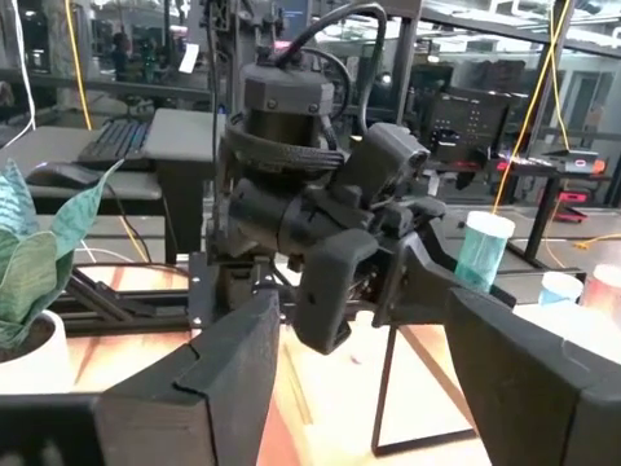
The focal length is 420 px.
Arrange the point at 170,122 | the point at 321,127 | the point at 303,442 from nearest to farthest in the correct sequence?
1. the point at 321,127
2. the point at 303,442
3. the point at 170,122

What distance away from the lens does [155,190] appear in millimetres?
863

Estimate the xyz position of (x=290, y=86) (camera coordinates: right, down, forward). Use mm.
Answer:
(-13, -94, 270)

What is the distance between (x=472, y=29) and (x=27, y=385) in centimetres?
397.9

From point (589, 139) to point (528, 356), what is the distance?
5.372m

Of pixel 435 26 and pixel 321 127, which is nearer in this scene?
pixel 321 127

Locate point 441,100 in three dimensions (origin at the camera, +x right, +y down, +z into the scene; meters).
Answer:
(0.683, -0.688, 2.144)

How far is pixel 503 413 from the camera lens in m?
0.076

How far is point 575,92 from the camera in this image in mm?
4155

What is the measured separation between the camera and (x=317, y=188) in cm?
29.7

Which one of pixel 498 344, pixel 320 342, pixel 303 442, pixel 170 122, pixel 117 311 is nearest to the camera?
pixel 498 344

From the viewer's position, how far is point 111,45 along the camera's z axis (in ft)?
10.563

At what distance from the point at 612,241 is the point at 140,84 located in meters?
4.327

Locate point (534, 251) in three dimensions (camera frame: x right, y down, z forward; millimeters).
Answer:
(1718, 144, 3124)

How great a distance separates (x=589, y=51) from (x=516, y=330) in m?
5.106

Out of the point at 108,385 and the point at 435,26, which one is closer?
the point at 108,385

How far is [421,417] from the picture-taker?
442 mm

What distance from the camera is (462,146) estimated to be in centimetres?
225.3

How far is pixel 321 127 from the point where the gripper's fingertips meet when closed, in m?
0.195

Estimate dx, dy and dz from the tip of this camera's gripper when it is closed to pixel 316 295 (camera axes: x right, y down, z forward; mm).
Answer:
(-12, 12, 93)

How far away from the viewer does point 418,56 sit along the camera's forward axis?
138.90 inches

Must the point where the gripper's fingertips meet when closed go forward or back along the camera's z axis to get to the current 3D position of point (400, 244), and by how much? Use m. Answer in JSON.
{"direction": "forward", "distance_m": 0.128}

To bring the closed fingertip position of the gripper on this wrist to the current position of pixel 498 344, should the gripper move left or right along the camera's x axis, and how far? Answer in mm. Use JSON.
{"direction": "right", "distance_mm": 20}

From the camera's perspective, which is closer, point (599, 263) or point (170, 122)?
point (170, 122)

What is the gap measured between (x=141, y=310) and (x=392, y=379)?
1.053 ft

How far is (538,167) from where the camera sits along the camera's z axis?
2.451 m

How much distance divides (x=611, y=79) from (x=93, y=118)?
4.945 meters
